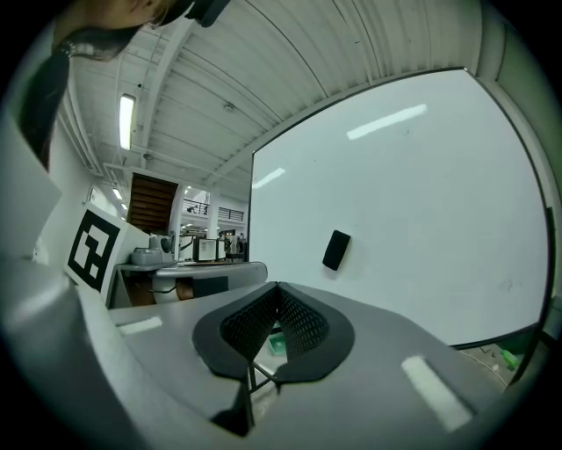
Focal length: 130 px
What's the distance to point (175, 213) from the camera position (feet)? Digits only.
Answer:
9.0
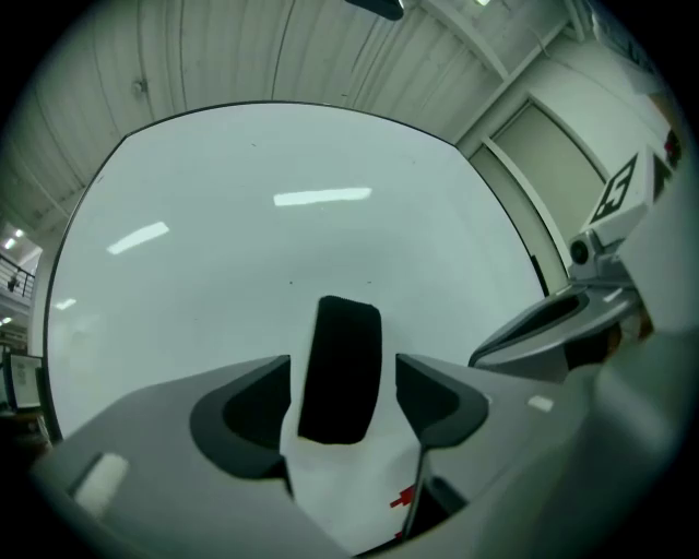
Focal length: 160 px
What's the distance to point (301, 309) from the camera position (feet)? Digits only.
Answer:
0.4
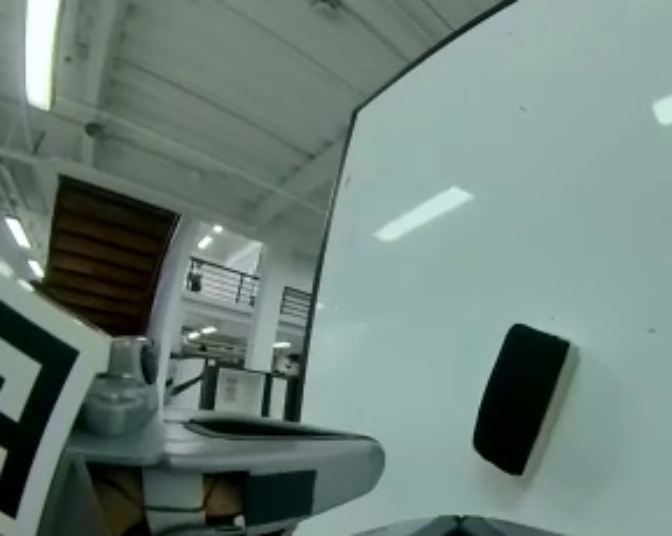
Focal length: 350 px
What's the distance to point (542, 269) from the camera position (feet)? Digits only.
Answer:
0.8
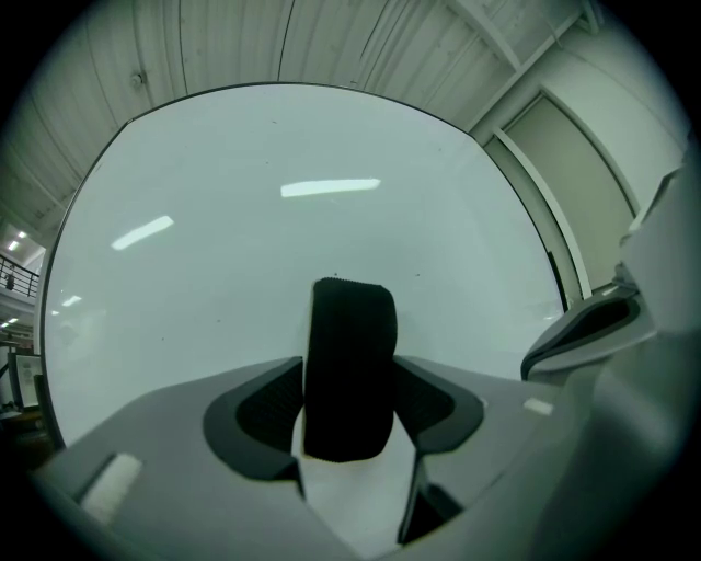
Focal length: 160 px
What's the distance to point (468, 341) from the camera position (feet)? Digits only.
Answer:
0.5
